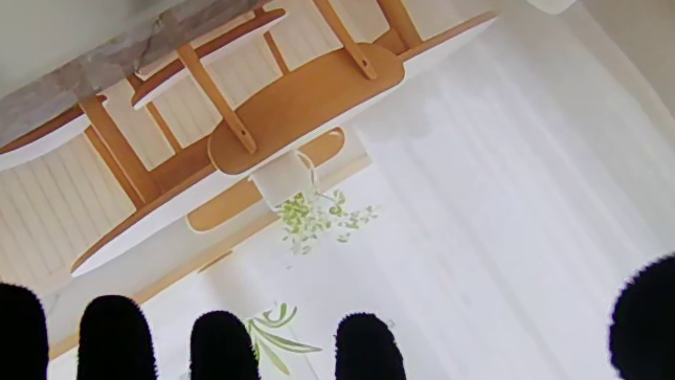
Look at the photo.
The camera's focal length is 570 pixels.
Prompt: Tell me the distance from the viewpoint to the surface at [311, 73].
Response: I'd say 49.3 cm.

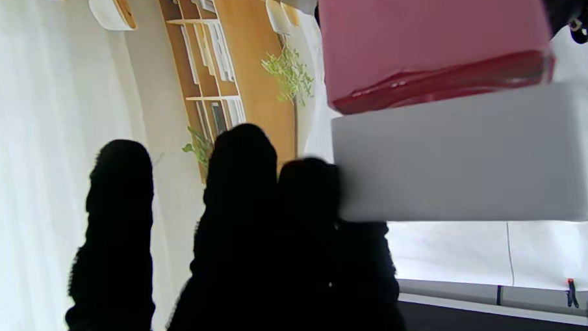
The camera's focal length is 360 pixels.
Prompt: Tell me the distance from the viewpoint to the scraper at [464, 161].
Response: I'd say 7.9 cm.

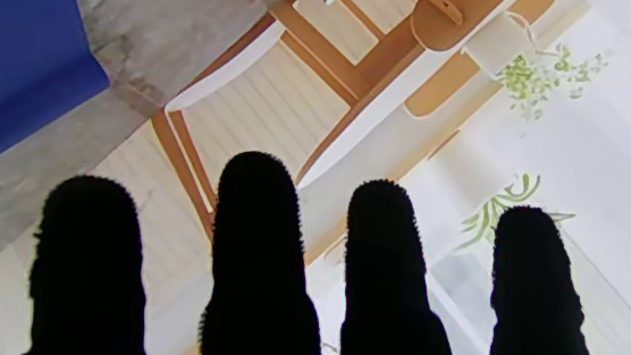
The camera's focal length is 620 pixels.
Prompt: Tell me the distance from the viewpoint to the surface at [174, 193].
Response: I'd say 53.7 cm.

